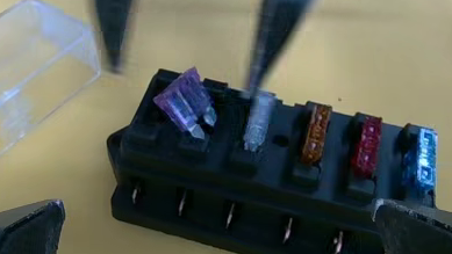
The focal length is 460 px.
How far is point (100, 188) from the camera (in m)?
0.16
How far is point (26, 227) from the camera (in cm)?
7.9
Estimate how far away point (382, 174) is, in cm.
13.3
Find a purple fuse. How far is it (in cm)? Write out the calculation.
Pixel: (171, 101)
Edge pixels: (163, 90), (195, 137)
Span in pixels = √((195 − 163)² + (137 − 90)²) = 57 px
True span ≈ 1.6 cm
Distance = focal length × true span ÷ span in pixels = 460 × 1.6 ÷ 57 = 12.9 cm
